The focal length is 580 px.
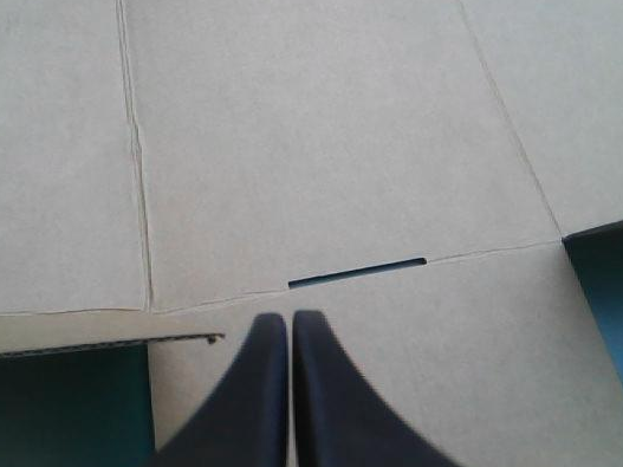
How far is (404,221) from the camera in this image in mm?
259

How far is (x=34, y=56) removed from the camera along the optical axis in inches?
10.74

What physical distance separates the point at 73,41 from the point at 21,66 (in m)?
0.027

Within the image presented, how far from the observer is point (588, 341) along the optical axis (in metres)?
0.246

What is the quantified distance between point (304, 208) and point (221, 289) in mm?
51

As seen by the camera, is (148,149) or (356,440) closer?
(356,440)

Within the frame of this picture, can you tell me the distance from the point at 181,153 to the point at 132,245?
0.157 feet

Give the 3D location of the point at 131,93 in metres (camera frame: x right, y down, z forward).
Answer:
(-0.085, -0.066, 0.270)

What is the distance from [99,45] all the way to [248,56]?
0.073 meters

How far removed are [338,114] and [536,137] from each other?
0.093 metres

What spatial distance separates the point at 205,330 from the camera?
233mm

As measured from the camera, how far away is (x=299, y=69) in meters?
0.284

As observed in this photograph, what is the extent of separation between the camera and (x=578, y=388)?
0.783ft

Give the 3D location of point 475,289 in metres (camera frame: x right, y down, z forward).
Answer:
(0.068, 0.023, 0.250)

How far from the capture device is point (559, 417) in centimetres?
23.4

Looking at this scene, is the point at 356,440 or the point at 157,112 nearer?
the point at 356,440

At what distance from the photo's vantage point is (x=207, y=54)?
0.282 metres

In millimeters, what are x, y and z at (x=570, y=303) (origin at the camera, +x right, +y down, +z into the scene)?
(107, 29, 252)

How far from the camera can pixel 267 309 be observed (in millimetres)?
239

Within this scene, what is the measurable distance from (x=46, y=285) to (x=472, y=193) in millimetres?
186
